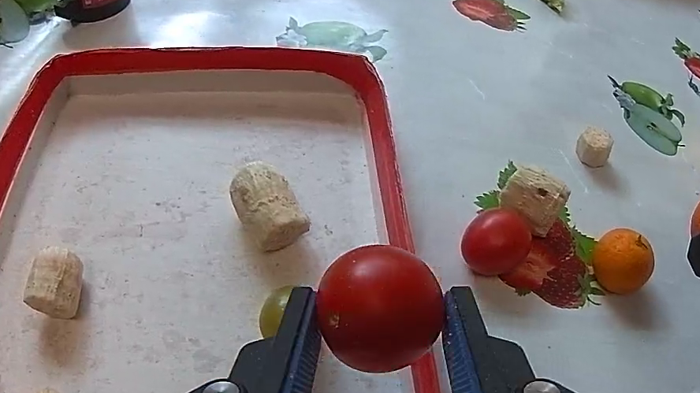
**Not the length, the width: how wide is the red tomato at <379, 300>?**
Somewhere near 3.0 cm.

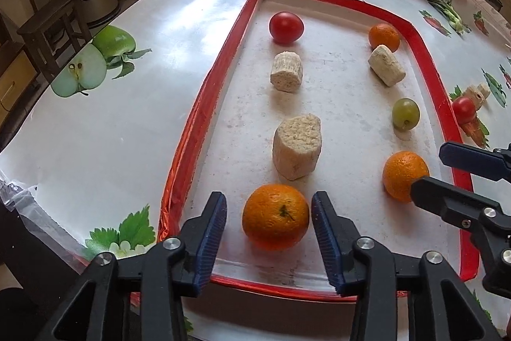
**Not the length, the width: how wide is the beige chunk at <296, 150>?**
Somewhere near 2.8 cm.

